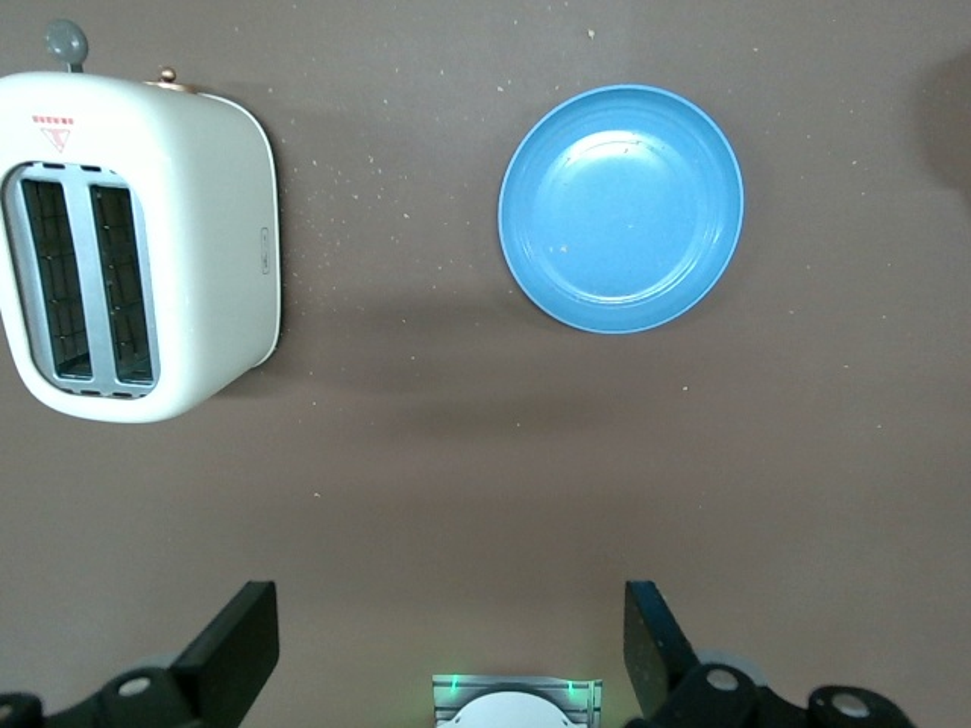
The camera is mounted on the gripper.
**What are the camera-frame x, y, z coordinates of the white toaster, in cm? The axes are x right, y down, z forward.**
(-21.8, -7.8, 36.2)

